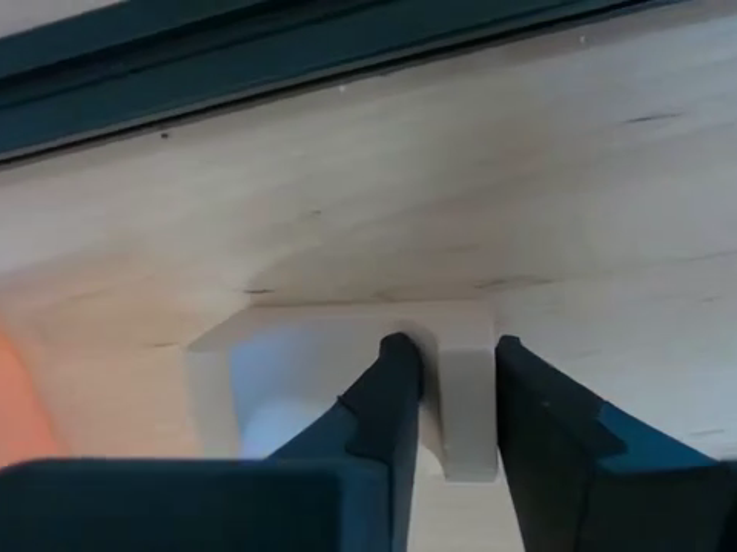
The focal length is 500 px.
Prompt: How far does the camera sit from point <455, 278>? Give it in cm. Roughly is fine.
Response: Approx. 11 cm.

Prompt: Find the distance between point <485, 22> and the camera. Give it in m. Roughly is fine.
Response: Approx. 0.09 m.

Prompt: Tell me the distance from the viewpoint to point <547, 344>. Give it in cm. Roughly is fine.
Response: Approx. 11 cm.

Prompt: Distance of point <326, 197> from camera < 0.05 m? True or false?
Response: False.

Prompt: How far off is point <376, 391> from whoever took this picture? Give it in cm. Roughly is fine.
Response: Approx. 8 cm.

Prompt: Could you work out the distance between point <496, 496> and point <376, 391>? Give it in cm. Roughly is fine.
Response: Approx. 7 cm.

